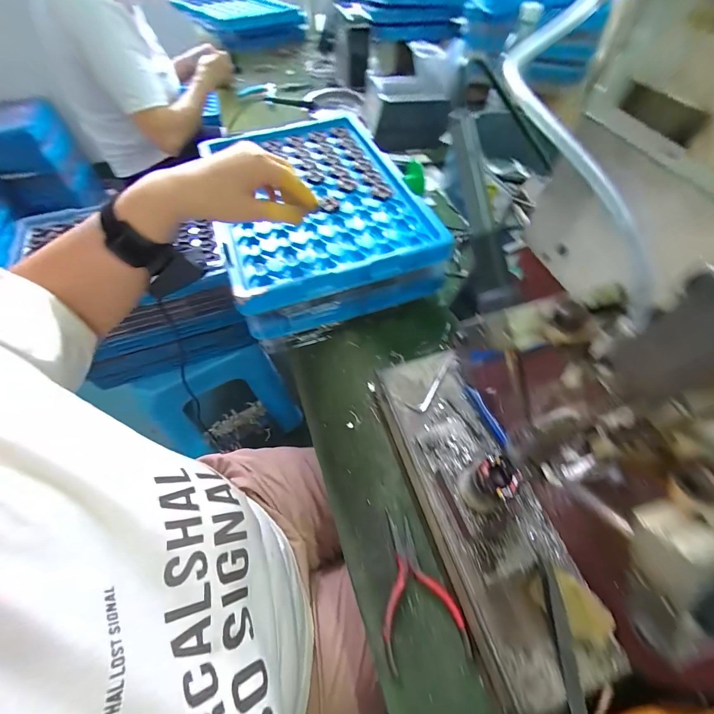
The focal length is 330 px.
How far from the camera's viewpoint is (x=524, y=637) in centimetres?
24.5

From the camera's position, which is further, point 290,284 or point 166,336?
point 166,336

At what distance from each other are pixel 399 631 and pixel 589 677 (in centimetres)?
14.1

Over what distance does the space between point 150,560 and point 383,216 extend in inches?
17.29

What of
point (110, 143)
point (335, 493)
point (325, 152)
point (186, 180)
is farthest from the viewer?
point (110, 143)

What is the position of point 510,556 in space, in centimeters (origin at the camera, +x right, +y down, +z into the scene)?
(12.5, 16.2, 26.6)

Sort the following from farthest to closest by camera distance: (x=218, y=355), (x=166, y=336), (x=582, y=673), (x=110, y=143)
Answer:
(x=110, y=143) → (x=218, y=355) → (x=166, y=336) → (x=582, y=673)

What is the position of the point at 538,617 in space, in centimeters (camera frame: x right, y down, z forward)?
(14.0, 20.1, 25.3)

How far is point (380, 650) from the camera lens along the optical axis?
0.915ft

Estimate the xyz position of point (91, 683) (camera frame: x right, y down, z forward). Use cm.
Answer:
(-12.7, 15.5, 15.6)

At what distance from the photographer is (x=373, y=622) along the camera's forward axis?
0.291 m

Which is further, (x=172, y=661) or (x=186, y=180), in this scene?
(x=186, y=180)

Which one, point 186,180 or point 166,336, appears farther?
point 166,336

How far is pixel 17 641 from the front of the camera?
0.467 feet

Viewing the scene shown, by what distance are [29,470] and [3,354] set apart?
3.73 inches

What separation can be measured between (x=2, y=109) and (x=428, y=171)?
2.169 meters

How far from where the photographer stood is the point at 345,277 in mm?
382

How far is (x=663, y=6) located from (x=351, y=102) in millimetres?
886

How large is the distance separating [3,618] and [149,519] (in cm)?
7.9

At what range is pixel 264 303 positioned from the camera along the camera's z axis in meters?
0.370

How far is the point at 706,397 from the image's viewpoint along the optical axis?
0.333ft

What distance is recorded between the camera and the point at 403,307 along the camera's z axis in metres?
0.456

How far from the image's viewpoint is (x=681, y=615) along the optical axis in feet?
0.383
